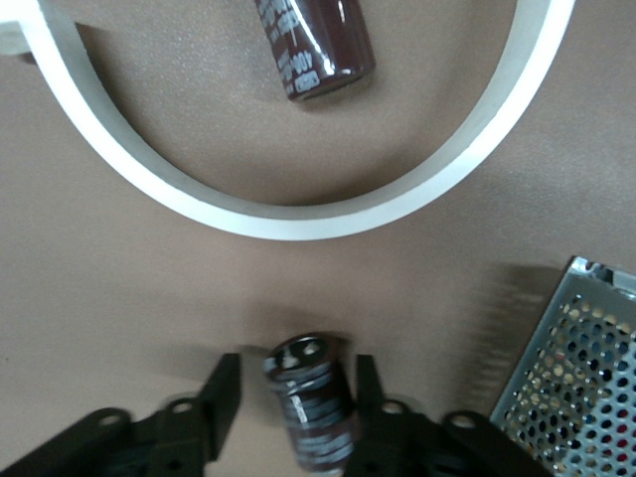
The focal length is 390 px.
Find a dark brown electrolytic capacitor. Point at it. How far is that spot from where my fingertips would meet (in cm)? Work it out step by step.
Where the fingertips would meet: at (297, 388), depth ≈ 16.4 cm
Dark brown electrolytic capacitor: at (310, 402), depth ≈ 14.0 cm
Ahead = object depth - fingertip depth = 14.0 - 16.4 = -2.4 cm
Right of the fingertips ≈ 0.6 cm
Down from the fingertips ≈ -0.4 cm
Total distance = √(ahead² + right² + down²) = √((-2.4)² + 0.6² + (-0.4)²) = 2.5 cm
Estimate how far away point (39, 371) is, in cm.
16.3
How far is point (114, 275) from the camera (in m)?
0.153
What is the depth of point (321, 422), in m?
0.140
